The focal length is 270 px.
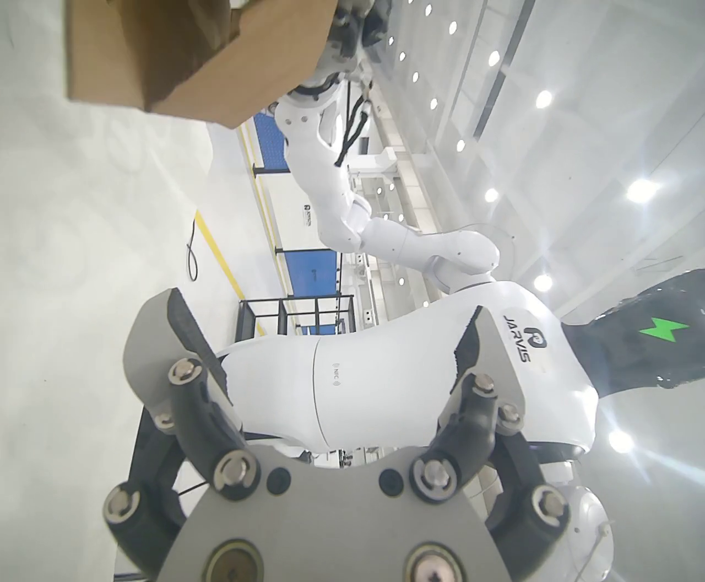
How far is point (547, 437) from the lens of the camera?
0.328m

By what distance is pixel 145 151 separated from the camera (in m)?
0.321

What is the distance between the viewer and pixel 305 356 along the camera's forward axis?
1.584 ft

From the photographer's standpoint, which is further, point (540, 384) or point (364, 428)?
point (364, 428)

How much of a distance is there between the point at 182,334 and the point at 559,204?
15.904ft

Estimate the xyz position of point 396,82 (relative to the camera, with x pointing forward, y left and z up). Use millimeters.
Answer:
(5665, -1321, 4756)

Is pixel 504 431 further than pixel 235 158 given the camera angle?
No

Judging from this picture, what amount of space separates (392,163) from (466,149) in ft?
5.025

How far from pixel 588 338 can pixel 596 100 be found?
428.5 centimetres

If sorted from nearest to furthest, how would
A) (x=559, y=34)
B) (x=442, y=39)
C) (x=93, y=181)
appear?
(x=93, y=181) < (x=559, y=34) < (x=442, y=39)

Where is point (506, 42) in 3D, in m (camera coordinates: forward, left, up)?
(3.487, -2.460, 3.682)

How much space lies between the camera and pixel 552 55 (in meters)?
3.058

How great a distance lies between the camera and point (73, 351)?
0.211m

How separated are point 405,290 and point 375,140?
3.403 metres

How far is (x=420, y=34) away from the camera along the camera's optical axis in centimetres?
477.0

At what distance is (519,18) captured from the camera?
3.218 meters

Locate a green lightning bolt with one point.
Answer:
[661, 329]

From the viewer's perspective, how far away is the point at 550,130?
336.0 cm
